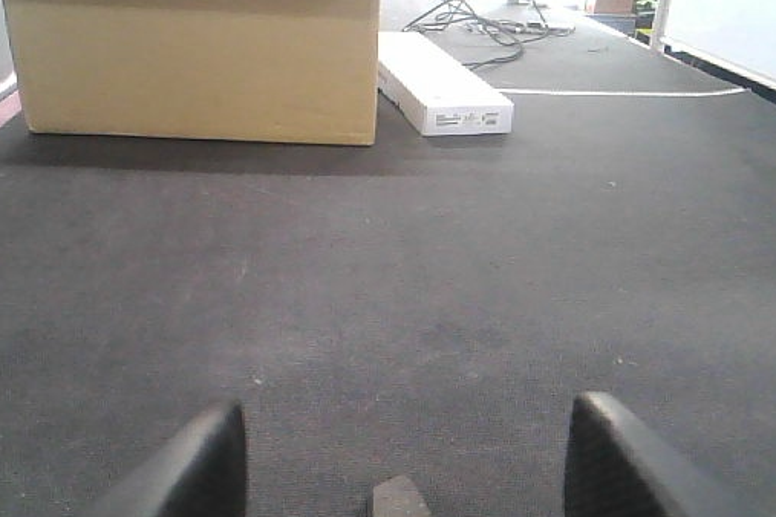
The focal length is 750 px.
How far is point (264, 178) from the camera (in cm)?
90.9
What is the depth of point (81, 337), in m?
0.575
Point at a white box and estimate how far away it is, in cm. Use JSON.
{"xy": [436, 92], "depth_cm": 114.1}
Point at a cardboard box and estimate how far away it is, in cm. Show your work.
Position in the image: (169, 39)
Edge pixels: (9, 31), (375, 46)
Span in the image = √((375 - 9)² + (46 - 31)²) = 366 px
True span ≈ 44.5 cm
Depth = focal length × true span / span in the image = 750 × 44.5 / 366 = 91.2 cm
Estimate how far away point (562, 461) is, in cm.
48.0
